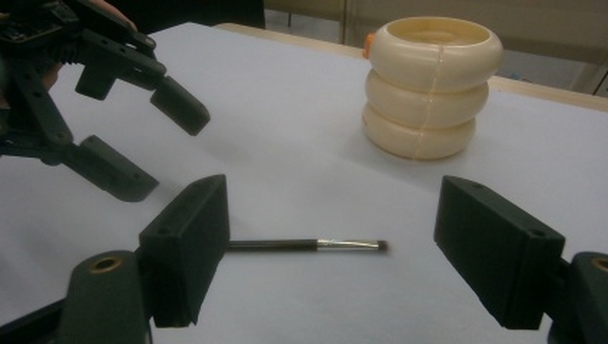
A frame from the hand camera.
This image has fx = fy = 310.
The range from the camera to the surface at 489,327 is one hundred seventy-four millimetres.
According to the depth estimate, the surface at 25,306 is one hundred ninety-three millimetres from the camera.
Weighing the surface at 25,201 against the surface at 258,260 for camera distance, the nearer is the surface at 258,260.
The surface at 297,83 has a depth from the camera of four hundred twelve millimetres.
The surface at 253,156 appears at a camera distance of two hundred ninety-nine millimetres.
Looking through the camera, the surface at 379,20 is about one thousand six hundred thirty-four millimetres away.
